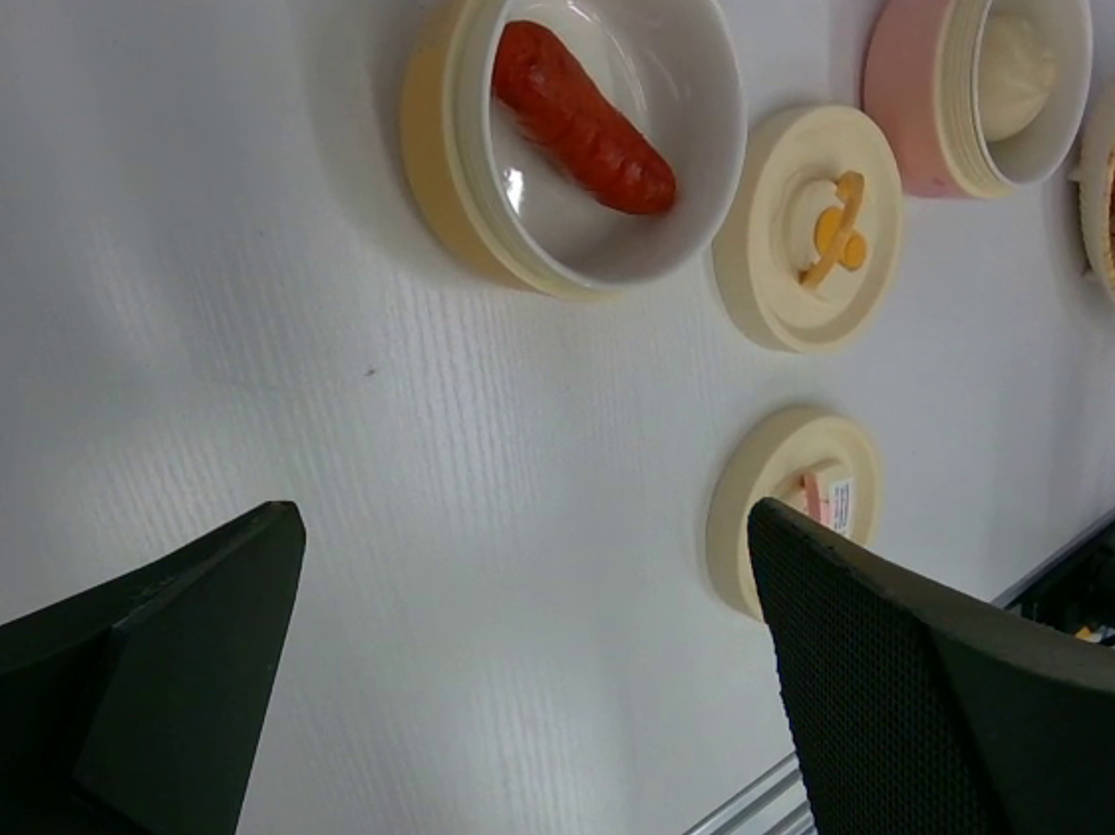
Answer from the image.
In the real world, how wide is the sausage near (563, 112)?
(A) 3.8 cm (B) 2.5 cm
(B) 2.5 cm
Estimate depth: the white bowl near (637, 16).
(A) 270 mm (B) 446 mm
(A) 270 mm
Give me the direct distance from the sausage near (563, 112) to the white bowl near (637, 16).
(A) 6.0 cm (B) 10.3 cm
(A) 6.0 cm
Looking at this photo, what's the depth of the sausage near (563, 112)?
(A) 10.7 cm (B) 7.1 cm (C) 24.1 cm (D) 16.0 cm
(C) 24.1 cm
